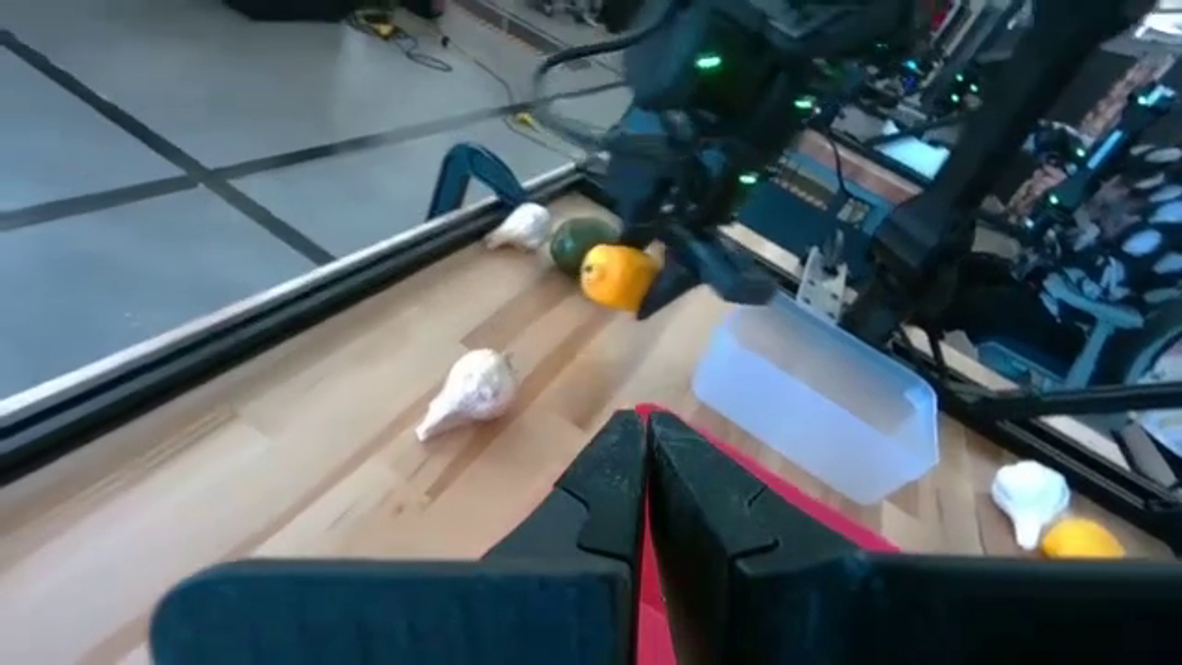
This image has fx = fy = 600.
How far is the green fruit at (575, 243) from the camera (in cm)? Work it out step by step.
True span ≈ 6.0 cm
Edges: (555, 262), (602, 220)
Span in pixels = sqrt((602 - 555)^2 + (262 - 220)^2) = 63 px
Depth = focal length * true span / span in pixels = 600 * 6.0 / 63 = 57.1 cm
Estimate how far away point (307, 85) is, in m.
2.673
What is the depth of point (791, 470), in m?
0.465
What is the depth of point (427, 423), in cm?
35.5
